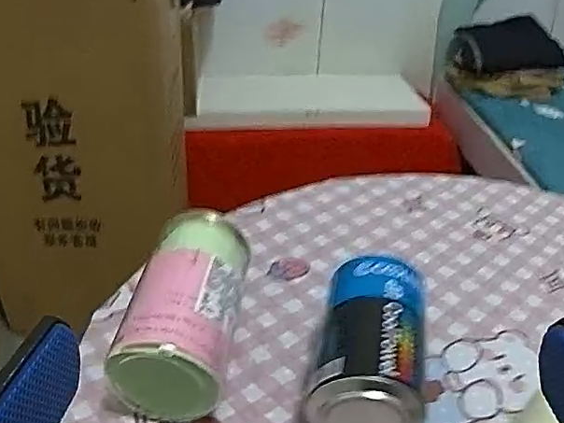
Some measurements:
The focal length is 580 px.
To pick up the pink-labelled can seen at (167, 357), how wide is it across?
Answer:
6.3 cm
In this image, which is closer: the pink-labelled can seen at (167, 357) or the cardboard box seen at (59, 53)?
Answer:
The pink-labelled can
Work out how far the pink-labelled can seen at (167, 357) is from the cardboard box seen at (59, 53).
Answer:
81.9 cm
